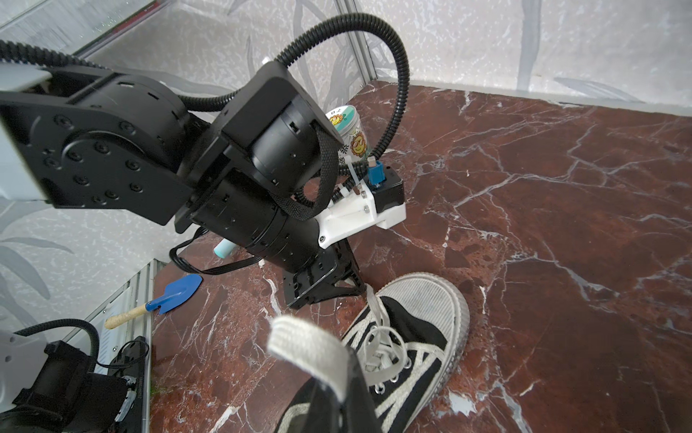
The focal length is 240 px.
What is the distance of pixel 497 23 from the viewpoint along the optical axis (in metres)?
0.380

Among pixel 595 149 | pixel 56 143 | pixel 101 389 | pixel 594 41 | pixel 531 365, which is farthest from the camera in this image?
pixel 101 389

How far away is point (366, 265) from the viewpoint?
33.0cm

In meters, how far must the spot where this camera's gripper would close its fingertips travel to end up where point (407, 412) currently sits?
0.142

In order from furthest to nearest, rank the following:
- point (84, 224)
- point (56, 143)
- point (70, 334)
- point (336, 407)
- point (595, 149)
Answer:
point (70, 334) > point (84, 224) > point (595, 149) > point (56, 143) > point (336, 407)

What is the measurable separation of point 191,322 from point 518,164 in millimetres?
548

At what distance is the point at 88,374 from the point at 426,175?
1.792ft

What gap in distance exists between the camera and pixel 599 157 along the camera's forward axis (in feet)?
0.903

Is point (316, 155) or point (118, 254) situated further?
point (118, 254)

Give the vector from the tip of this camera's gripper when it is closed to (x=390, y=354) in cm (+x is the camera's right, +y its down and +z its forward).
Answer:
(4.9, 6.3, 12.3)

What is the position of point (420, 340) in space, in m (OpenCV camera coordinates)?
(0.074, 0.101, 0.215)

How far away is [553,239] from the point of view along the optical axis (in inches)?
9.81

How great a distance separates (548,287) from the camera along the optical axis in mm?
228

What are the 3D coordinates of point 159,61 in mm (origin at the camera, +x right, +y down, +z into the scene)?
(-343, -283, 471)

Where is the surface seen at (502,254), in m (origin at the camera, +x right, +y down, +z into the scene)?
(0.178, 0.037, 0.262)

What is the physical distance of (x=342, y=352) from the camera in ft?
0.280

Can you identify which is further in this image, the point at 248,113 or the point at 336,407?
the point at 248,113

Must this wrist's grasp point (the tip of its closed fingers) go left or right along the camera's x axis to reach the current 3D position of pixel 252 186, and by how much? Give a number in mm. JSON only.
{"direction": "left", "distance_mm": 63}

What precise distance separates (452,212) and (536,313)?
0.439ft

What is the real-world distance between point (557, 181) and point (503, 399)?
0.228m

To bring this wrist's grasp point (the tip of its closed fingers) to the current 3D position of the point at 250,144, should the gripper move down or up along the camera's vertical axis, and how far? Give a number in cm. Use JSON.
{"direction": "up", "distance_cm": 9.5}

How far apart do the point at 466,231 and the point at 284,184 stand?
23.2 cm

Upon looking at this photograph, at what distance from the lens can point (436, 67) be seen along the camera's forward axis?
0.518m

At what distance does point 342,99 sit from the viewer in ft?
2.227

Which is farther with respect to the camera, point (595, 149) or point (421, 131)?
point (421, 131)

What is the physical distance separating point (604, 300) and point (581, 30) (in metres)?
0.321

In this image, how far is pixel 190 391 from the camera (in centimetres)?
33.9
